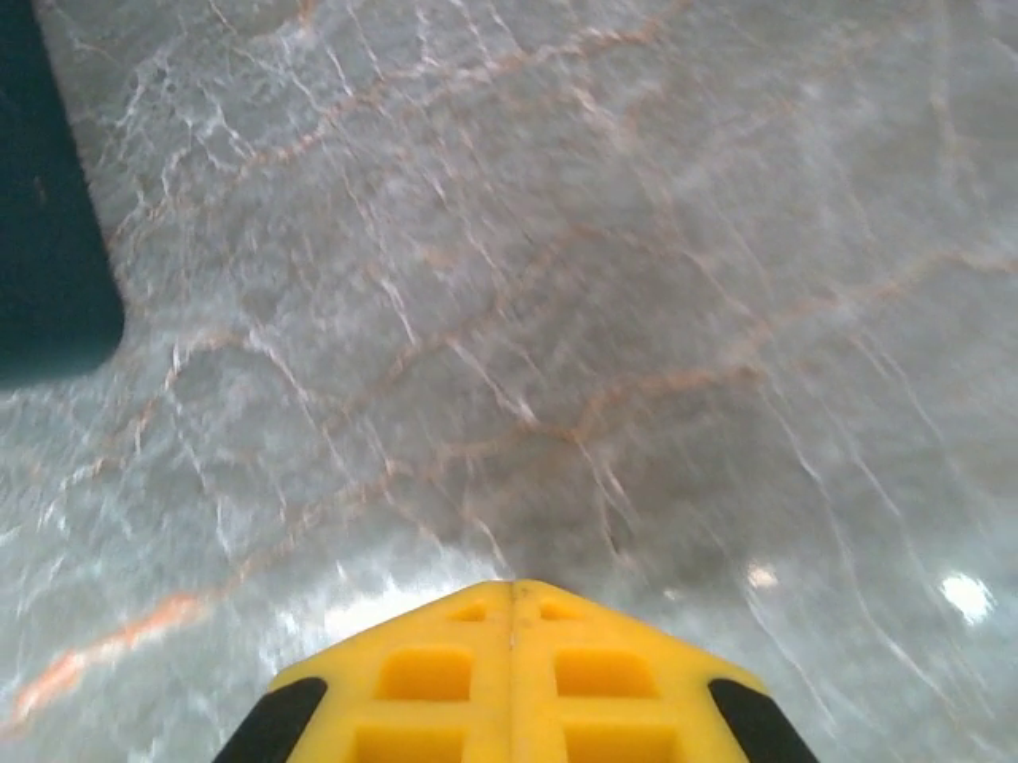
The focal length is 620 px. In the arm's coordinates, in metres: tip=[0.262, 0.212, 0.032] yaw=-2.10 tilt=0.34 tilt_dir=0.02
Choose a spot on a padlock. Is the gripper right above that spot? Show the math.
Padlock: at (48, 207)
Where the gripper would land: (534, 560)
Error right in the image ≈ -0.078 m
Error up in the image ≈ 0.061 m
Image right, in the arm's axes = (cos(yaw), sin(yaw)) = (cos(-2.10), sin(-2.10)) = (-0.505, -0.863)
Image up, in the arm's axes = (-sin(yaw), cos(yaw)) = (0.863, -0.505)
Move = error right · image right + error up · image up = -0.078 · (-0.505, -0.863) + 0.061 · (0.863, -0.505) = (0.092, 0.037) m
Target = tip + move = (0.262, 0.212) + (0.092, 0.037) = (0.354, 0.249) m
Length of the move = √(0.092² + 0.037²) = 0.099 m
Lined up (within 0.02 m)? 0.099 ≥ 0.02, so no
